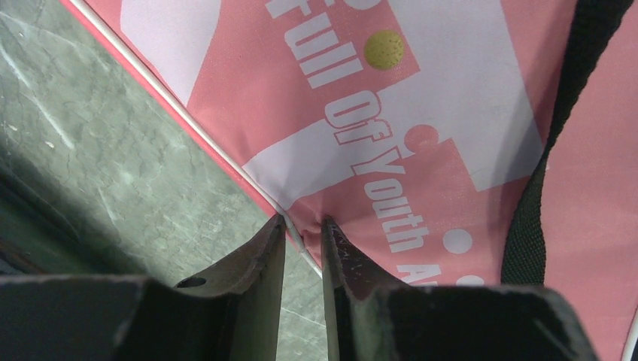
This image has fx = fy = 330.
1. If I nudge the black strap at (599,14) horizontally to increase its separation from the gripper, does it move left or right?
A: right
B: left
A: right
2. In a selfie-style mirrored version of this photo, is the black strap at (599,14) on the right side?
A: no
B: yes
A: no
